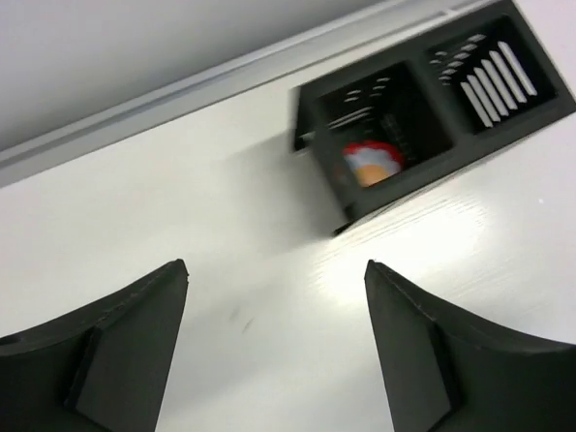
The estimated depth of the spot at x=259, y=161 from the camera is 403 millimeters.
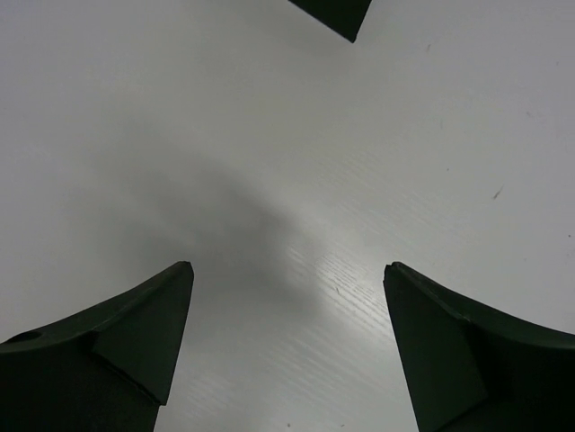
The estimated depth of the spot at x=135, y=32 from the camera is 276 millimeters.
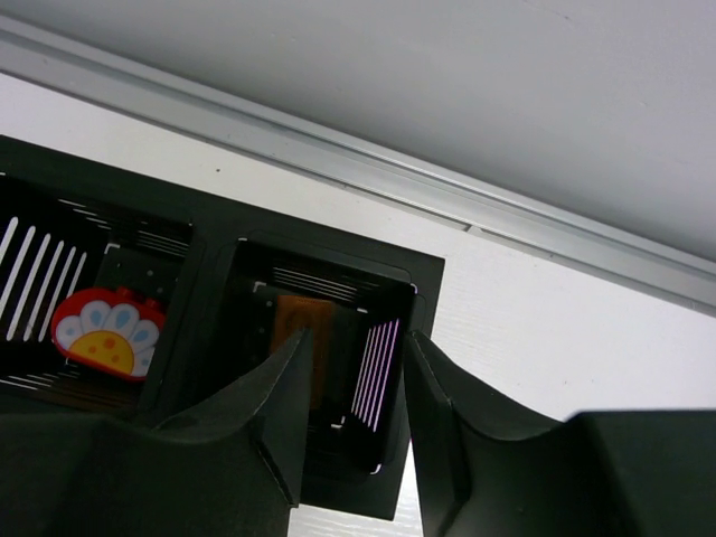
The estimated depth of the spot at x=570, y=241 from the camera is 359 millimeters.
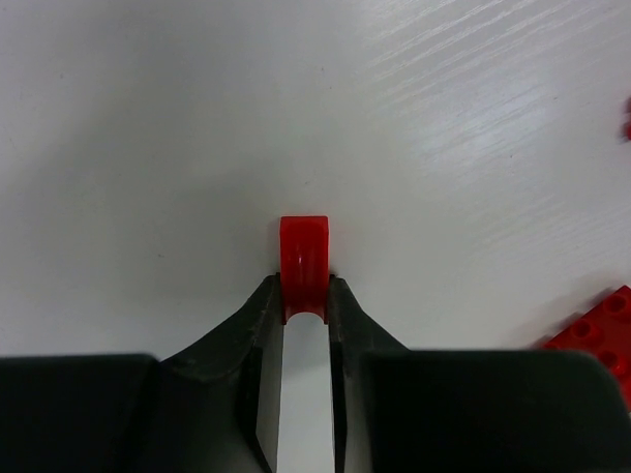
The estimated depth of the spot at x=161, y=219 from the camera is 135 millimeters.
